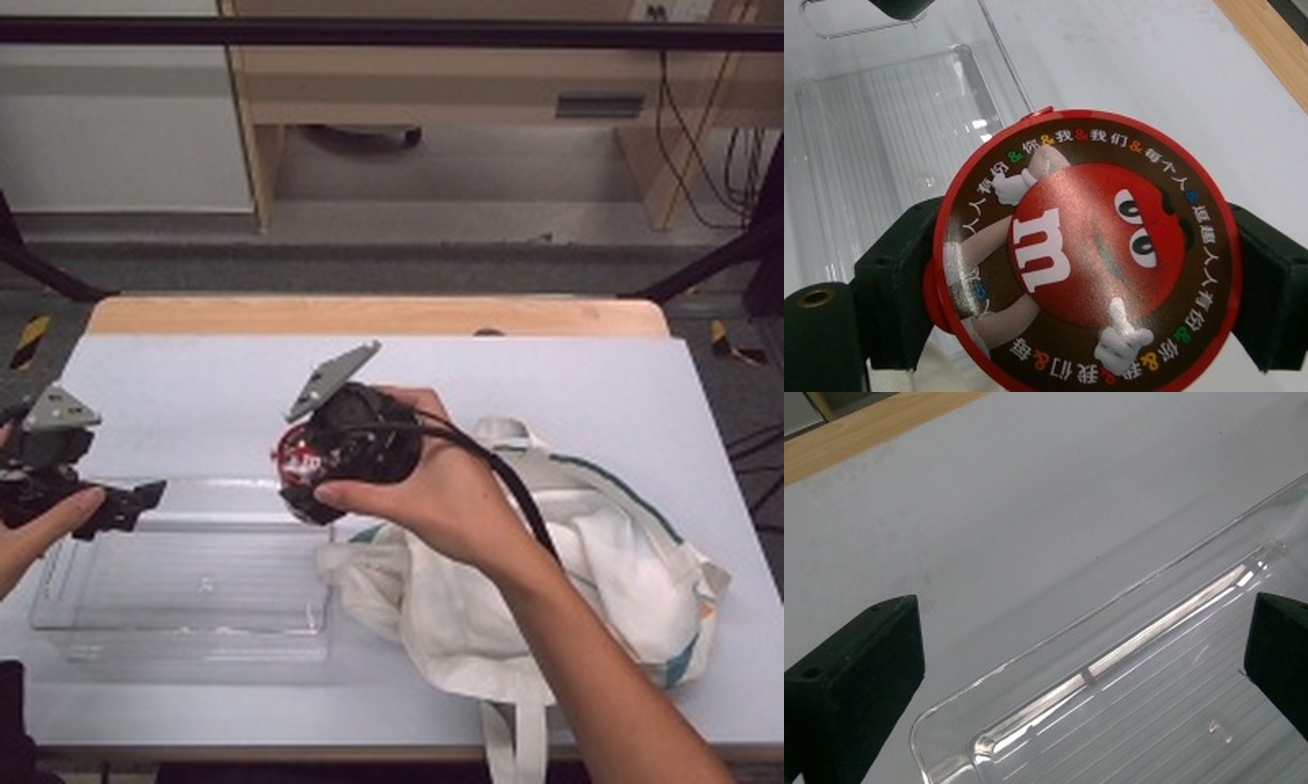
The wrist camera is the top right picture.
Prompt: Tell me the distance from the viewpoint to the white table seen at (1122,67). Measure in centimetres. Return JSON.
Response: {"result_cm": 33.9}

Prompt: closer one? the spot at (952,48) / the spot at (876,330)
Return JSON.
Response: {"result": "spot at (876,330)"}

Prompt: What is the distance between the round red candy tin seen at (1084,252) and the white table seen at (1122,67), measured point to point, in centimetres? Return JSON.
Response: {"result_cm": 30.0}

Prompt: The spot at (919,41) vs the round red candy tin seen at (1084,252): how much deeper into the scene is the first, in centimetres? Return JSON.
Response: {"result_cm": 24.5}

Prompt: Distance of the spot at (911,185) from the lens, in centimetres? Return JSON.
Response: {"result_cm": 26.6}

